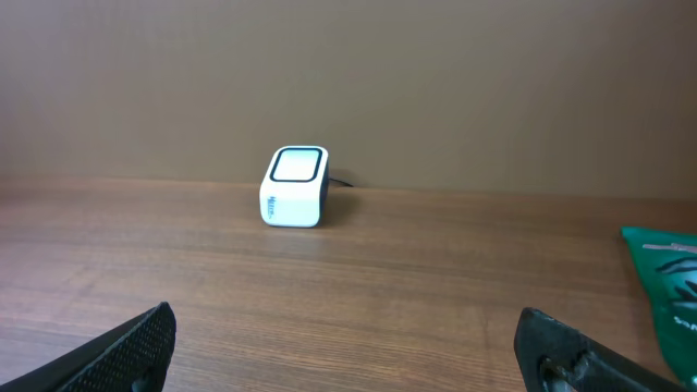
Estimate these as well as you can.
<question>Pixel 258,222 or pixel 387,259, farther from camera?</question>
<answer>pixel 258,222</answer>
<question>What's nearer the camera in this picture, pixel 149,197 or pixel 615,297?</question>
<answer>pixel 615,297</answer>
<question>Pixel 376,329 is how far from the camera? I need it in metres. Digits only.</question>
<answer>0.340</answer>
<question>Tell me the distance from the viewpoint to pixel 591,75. I need it in metres. Digits only.</question>
<answer>0.500</answer>
<question>I want to know how far pixel 258,222 is from pixel 591,75. I need it in metres. Digits only.</question>
<answer>0.531</answer>
<question>Would pixel 53,247 be more than 0.2 m from the camera in this shot?</question>
<answer>Yes</answer>
<question>Now find how far pixel 53,247 is from pixel 615,297. I need it in metres. Digits only.</question>
<answer>0.709</answer>
